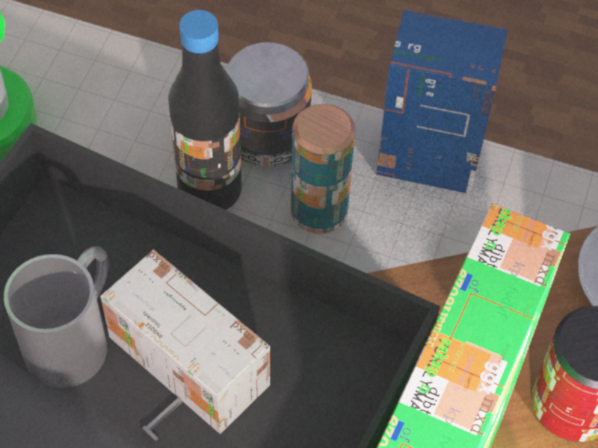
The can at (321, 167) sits 112.2 cm from the camera.
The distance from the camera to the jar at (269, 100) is 117.7 cm.
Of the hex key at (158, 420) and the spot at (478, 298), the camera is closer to the spot at (478, 298).
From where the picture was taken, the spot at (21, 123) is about 123.5 cm away.
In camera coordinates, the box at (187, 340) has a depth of 106.8 cm.
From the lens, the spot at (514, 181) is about 125.3 cm away.
